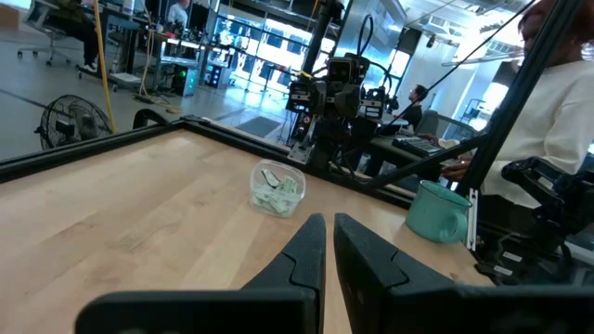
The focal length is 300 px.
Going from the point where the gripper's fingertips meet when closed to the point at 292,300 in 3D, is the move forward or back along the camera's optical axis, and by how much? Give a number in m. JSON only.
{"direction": "back", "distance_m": 0.075}

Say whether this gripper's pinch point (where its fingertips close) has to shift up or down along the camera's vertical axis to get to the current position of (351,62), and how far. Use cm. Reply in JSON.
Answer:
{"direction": "up", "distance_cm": 22.3}

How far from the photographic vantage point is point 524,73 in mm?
644

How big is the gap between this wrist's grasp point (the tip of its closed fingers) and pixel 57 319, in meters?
0.250

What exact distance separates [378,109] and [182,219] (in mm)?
395

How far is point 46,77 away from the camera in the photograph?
11.289 ft

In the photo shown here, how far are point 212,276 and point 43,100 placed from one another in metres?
3.496

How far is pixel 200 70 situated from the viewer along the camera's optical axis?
5.031 metres

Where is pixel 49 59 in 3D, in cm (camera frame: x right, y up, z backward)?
(-328.6, 145.4, -391.5)

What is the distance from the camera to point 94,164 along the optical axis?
457 millimetres

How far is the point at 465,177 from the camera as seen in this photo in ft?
2.387

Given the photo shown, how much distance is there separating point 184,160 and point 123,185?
0.154 m

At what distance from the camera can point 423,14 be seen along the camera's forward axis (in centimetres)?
471.8

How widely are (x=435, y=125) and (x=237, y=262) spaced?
2.778 metres

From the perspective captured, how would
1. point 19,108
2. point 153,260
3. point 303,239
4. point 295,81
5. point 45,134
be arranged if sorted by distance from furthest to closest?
point 19,108, point 45,134, point 295,81, point 153,260, point 303,239

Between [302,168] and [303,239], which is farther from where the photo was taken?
[302,168]

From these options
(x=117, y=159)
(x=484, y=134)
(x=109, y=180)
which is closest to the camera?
(x=109, y=180)

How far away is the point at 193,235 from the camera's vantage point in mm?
380

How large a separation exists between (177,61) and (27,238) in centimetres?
497.4

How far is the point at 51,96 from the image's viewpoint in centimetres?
295.5

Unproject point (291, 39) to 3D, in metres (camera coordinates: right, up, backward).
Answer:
(-0.118, 2.093, -4.796)

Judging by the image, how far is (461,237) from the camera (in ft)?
1.904

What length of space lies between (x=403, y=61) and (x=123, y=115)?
4.175 meters

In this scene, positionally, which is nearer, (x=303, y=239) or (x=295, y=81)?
(x=303, y=239)

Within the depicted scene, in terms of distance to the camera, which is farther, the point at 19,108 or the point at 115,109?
the point at 115,109

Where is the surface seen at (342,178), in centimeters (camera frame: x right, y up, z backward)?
(10.7, -2.1, -75.2)

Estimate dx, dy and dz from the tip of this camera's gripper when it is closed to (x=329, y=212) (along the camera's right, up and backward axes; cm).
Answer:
(4.7, -6.3, -47.1)
